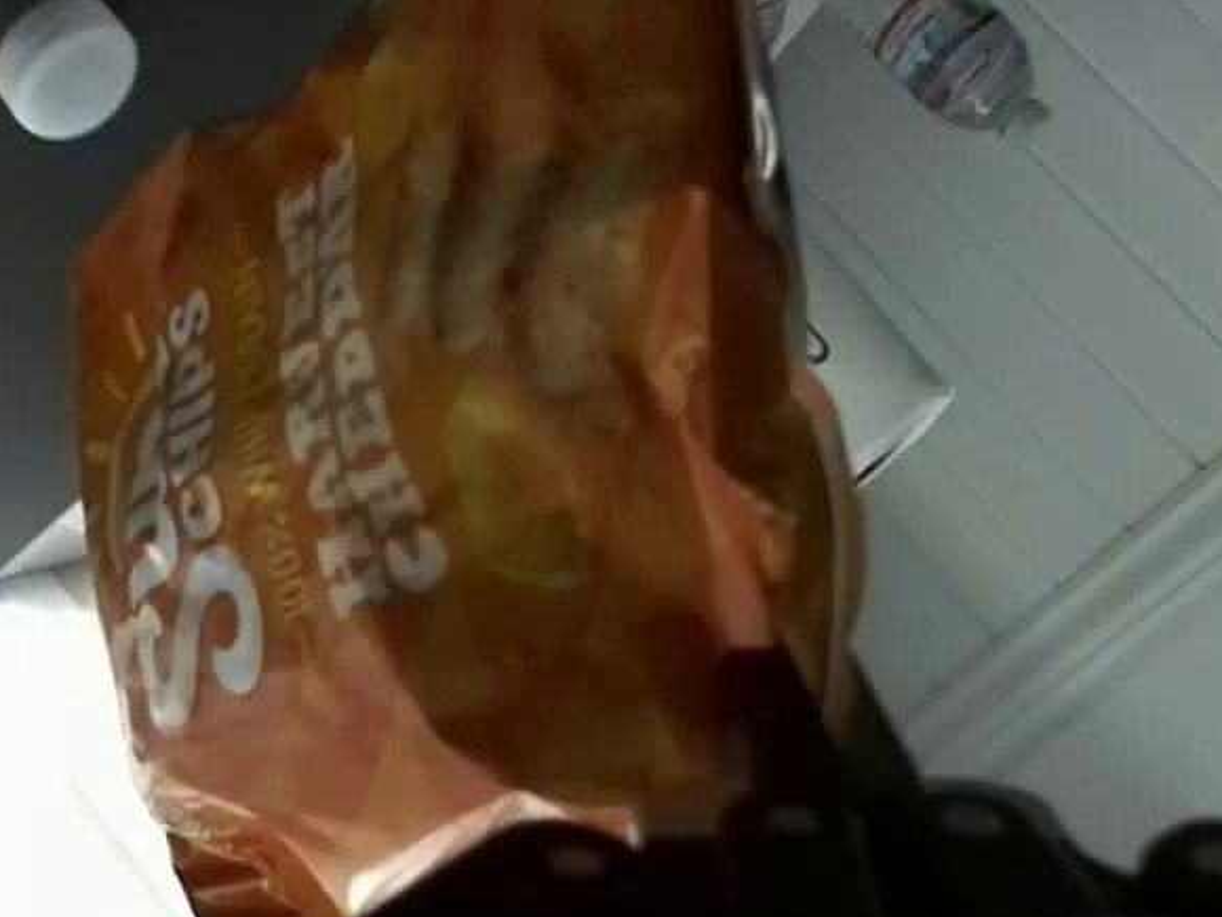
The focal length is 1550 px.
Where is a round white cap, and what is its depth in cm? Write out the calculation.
Location: (68, 51)
Edge pixels: (14, 118), (114, 18)
Apparent size = sqrt((114 - 14)**2 + (118 - 18)**2) = 141 px
Real size ~ 2.6 cm
Depth = focal length * real size / apparent size = 1550 * 2.6 / 141 = 28.6 cm
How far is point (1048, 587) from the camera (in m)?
1.390
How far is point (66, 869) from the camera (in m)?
0.790
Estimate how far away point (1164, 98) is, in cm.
127.3
